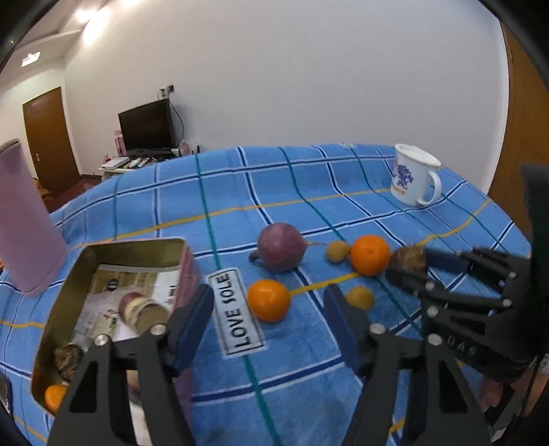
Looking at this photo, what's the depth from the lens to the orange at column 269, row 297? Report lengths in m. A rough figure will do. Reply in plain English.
The orange at column 269, row 297 has a depth from the camera of 0.16 metres.
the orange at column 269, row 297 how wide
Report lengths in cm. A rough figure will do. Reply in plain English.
From the image, the width of the orange at column 269, row 297 is estimated at 4 centimetres.
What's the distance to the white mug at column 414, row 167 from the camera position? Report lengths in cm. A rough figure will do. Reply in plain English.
The white mug at column 414, row 167 sits 29 centimetres from the camera.
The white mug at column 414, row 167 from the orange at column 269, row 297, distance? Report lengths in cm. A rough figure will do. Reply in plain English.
The Euclidean distance from the white mug at column 414, row 167 to the orange at column 269, row 297 measures 33 centimetres.
